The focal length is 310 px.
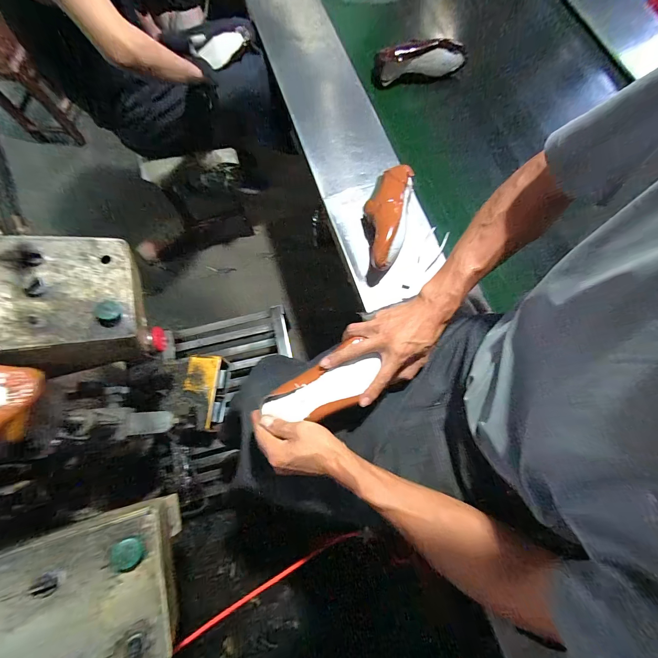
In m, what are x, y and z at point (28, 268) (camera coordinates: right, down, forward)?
(-0.562, -0.113, 0.582)

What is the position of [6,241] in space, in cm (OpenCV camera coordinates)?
(-60.2, -16.3, 58.0)

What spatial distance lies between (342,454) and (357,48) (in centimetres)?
162.5

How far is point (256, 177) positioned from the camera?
133.8cm

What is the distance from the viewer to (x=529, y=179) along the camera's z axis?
0.40m

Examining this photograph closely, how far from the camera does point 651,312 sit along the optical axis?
0.22m

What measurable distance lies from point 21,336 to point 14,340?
11 millimetres

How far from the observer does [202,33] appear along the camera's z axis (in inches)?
36.16

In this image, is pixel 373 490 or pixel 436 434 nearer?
pixel 373 490

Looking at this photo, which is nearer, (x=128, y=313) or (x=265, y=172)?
(x=128, y=313)

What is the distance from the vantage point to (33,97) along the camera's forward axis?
1.54 meters

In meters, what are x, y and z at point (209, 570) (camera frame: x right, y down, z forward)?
(-0.343, 0.694, 0.894)

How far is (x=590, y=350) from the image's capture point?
0.26 meters

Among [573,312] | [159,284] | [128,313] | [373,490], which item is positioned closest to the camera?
[573,312]

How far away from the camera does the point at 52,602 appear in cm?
45.1

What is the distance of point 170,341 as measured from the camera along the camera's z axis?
111.4 centimetres

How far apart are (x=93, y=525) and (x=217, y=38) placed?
1214mm

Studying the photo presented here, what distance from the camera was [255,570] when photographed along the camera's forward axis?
0.91m

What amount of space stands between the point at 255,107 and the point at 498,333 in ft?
3.49

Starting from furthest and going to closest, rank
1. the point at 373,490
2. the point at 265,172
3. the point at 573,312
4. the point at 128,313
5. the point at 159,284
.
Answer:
the point at 159,284 > the point at 265,172 > the point at 128,313 > the point at 373,490 > the point at 573,312

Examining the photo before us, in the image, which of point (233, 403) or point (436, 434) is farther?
point (233, 403)

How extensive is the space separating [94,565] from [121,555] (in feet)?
0.15

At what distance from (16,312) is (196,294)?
104.5 cm
